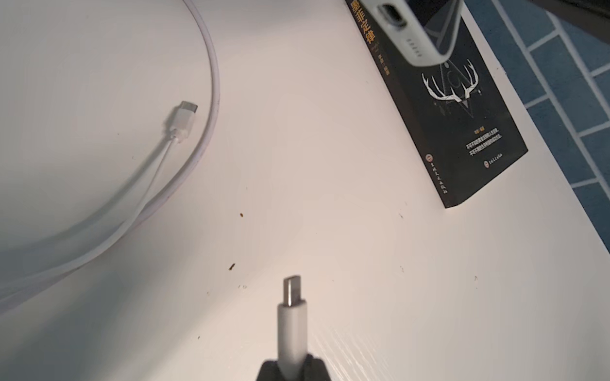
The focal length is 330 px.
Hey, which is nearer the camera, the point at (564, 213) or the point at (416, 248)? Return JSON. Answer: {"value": "point at (416, 248)"}
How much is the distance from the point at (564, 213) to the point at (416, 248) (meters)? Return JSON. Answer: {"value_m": 0.249}
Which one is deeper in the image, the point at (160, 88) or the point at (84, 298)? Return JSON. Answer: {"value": "point at (160, 88)"}
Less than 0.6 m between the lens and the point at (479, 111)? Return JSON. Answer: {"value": true}
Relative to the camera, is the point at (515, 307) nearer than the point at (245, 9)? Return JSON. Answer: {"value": false}
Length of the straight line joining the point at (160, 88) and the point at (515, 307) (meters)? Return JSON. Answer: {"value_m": 0.317}
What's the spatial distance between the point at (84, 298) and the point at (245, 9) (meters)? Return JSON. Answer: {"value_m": 0.181}
